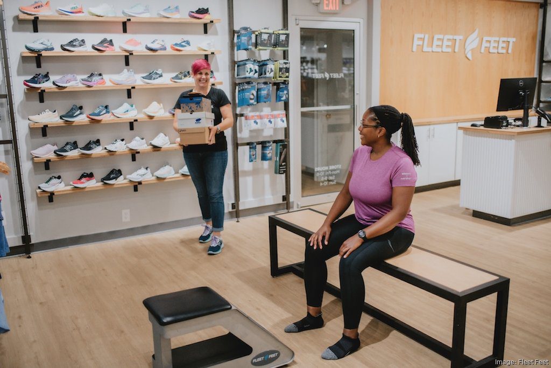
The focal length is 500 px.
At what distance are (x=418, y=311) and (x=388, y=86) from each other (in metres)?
4.00

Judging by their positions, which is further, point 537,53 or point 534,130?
point 537,53

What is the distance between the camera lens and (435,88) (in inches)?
276

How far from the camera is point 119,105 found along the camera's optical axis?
15.6 feet

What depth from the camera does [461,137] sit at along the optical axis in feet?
21.9

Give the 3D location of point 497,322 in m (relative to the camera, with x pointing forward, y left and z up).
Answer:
(2.55, -1.13, -0.70)

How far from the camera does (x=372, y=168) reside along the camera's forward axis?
9.25 feet

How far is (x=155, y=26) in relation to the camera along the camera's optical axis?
480cm

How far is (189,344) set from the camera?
2.79 metres

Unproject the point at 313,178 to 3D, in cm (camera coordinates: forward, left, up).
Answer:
(601, -46, 7)

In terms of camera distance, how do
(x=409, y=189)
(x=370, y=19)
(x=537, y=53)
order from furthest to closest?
(x=537, y=53)
(x=370, y=19)
(x=409, y=189)

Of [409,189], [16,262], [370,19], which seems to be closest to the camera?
[409,189]

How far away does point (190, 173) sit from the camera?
439 cm

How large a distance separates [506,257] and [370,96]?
106 inches

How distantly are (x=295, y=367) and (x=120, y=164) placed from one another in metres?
2.96

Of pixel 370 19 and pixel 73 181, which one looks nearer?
pixel 73 181

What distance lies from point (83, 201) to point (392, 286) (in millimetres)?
2928

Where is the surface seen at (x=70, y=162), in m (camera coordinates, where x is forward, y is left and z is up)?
(4.61, 1.88, 0.19)

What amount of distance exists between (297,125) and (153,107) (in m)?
1.72

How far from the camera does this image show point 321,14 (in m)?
5.62

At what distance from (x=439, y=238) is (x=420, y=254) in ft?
6.41

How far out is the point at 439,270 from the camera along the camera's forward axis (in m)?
2.58

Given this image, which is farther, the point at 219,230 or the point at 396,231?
the point at 219,230
